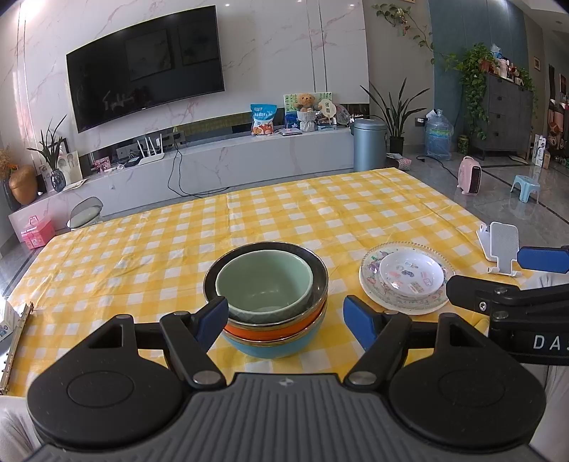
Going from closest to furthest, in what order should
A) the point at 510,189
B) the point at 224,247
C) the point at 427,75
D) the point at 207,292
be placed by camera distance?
the point at 207,292
the point at 224,247
the point at 510,189
the point at 427,75

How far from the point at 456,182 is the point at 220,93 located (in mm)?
1888

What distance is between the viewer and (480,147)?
2.128 metres

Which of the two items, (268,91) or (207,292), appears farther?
(268,91)

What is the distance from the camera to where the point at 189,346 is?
0.075 m

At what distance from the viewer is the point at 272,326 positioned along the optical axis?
0.221 metres

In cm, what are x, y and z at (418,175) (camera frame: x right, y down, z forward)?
(101.7, -48.0, 180.9)

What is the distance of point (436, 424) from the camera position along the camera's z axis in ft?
0.125

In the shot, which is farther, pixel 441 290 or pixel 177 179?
pixel 177 179

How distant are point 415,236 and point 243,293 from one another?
34.7 cm

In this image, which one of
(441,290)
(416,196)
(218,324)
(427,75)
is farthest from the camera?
(427,75)

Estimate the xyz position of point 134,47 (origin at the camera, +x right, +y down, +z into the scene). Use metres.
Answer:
(-1.057, -1.337, 1.272)

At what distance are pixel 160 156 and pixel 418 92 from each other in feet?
7.537

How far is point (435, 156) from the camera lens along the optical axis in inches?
84.52

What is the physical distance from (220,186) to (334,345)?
66.72 inches

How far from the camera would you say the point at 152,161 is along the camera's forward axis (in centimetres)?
162.5

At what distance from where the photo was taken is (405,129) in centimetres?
216.8

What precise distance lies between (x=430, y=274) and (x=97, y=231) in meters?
0.779

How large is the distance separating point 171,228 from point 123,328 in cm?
53.1

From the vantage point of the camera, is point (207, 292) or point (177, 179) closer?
point (207, 292)

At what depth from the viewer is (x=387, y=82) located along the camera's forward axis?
6.236 ft

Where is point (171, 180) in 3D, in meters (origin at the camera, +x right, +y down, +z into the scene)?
(-0.802, -0.402, 1.718)

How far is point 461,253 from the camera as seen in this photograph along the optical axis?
1.312 feet
